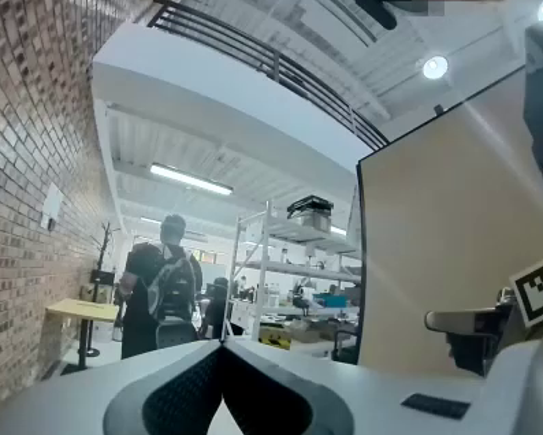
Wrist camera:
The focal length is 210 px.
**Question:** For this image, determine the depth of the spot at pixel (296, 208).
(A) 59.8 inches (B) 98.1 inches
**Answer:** (B)

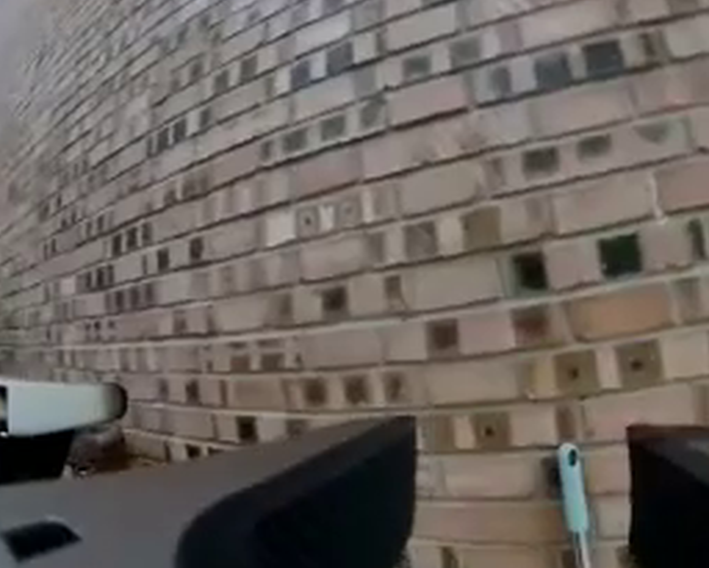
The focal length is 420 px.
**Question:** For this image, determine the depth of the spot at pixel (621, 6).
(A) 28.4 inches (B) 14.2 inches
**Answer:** (B)

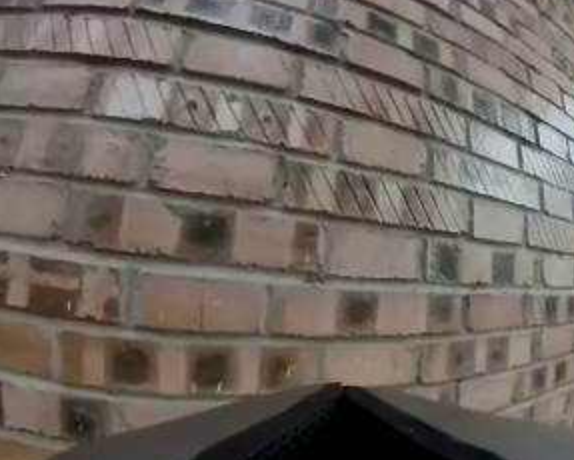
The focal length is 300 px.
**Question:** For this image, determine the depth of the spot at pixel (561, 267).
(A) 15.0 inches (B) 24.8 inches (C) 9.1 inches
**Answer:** (A)

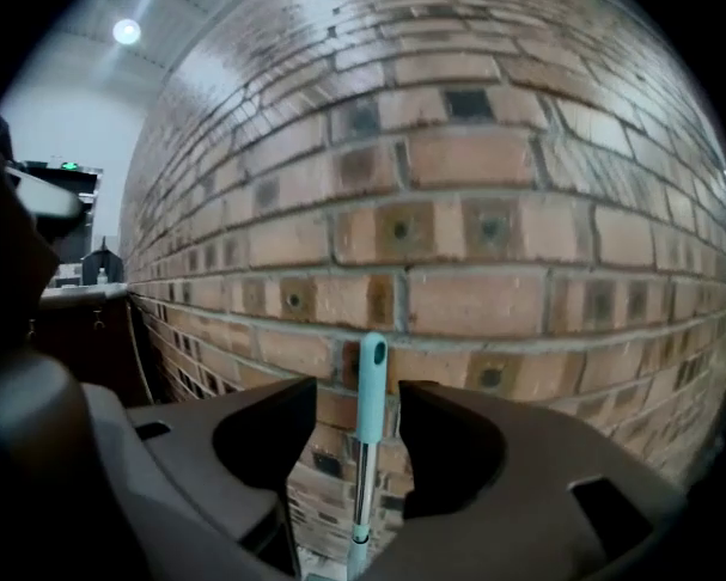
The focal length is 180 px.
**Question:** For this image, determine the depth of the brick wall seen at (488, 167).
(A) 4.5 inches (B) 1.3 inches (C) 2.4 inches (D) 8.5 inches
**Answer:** (A)

